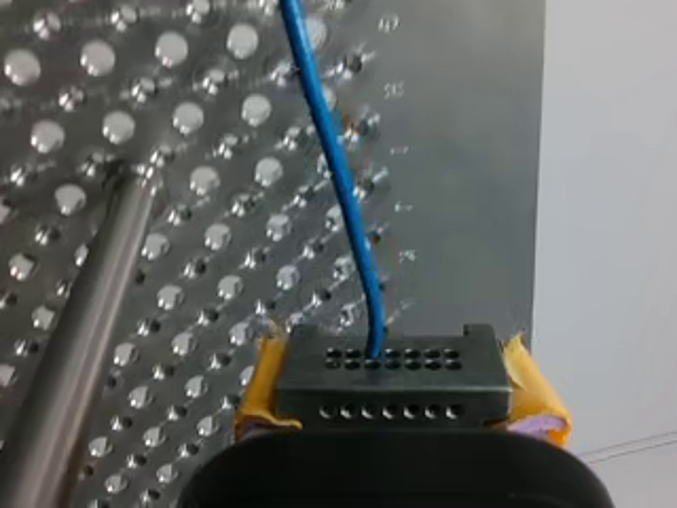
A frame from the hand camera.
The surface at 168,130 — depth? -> 19.6 cm
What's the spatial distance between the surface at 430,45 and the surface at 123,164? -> 10.0 cm
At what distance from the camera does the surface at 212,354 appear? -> 23.5 cm
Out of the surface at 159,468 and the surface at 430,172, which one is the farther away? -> The surface at 159,468
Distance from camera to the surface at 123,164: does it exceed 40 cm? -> No
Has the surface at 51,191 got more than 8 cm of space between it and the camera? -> Yes
